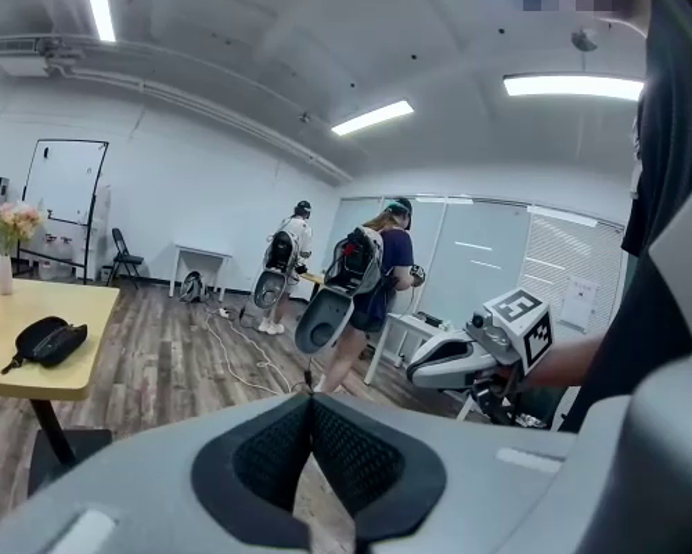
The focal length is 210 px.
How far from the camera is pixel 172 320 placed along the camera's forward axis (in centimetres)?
176.8

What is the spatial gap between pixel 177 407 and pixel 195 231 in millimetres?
2843

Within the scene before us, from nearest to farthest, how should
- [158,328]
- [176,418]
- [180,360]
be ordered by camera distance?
[176,418] → [180,360] → [158,328]

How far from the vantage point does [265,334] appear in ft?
7.725

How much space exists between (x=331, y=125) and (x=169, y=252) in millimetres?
3214

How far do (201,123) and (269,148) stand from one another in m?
1.244

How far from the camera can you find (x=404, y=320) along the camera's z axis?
1.897m

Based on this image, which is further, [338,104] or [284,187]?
[284,187]

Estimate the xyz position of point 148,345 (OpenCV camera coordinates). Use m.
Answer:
(-1.648, 0.570, 1.230)

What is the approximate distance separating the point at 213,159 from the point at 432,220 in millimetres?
3503

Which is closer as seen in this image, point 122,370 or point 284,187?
point 122,370

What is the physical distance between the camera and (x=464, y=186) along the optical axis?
2682 mm

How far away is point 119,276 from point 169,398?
276.8 cm

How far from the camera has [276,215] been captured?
3.667 m

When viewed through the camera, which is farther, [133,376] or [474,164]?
[474,164]

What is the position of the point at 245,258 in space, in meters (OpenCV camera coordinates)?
(-1.777, -0.356, 3.439)

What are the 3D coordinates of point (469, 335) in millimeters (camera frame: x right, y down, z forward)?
(174, 78, 270)

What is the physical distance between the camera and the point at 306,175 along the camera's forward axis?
3904 mm

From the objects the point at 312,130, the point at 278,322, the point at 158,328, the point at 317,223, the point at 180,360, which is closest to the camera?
the point at 180,360

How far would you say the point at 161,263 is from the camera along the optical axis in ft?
8.239

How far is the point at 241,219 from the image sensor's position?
10.699 ft

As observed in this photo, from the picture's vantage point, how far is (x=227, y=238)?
3168 millimetres

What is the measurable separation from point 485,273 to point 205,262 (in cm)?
403.0
